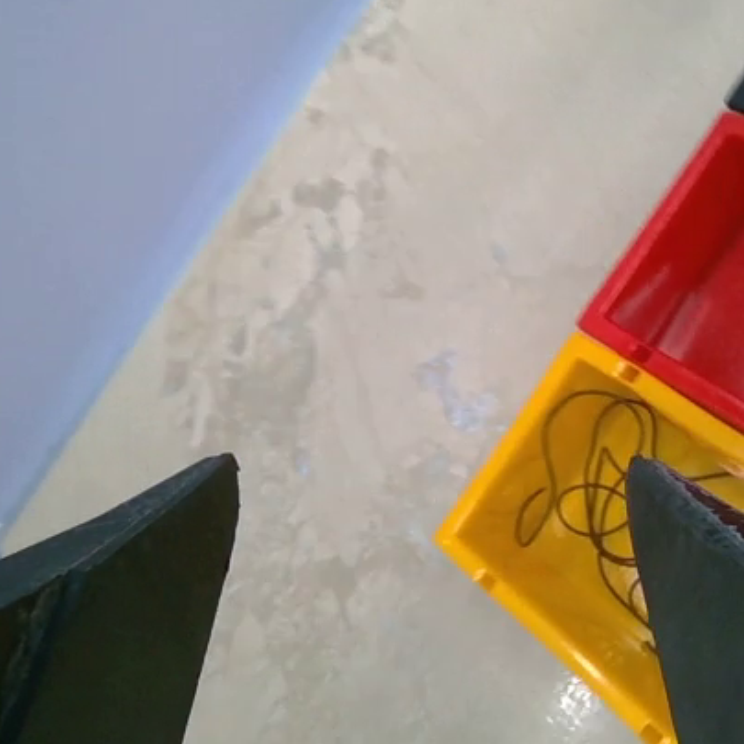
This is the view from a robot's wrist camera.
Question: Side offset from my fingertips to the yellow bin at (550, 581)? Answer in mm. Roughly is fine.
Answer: right: 48 millimetres

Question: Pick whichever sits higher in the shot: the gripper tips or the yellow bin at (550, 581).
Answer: the gripper tips

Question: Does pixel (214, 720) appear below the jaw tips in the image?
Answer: yes

